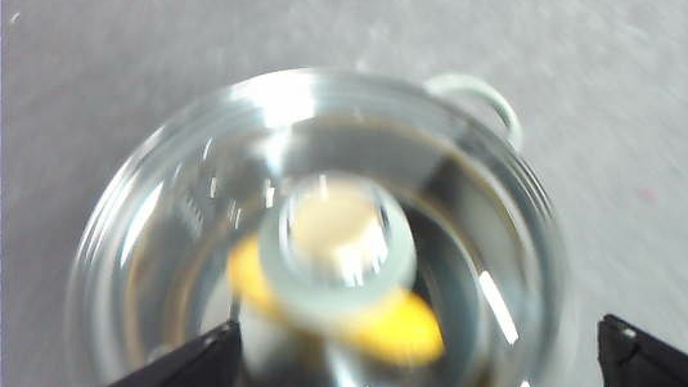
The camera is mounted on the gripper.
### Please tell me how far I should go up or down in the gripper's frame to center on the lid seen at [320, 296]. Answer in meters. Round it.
Go 0.05 m down.

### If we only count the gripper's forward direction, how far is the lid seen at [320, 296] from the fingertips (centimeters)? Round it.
Something like 12 cm.

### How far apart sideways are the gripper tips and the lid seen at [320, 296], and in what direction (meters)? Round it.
About 0.04 m to the left.

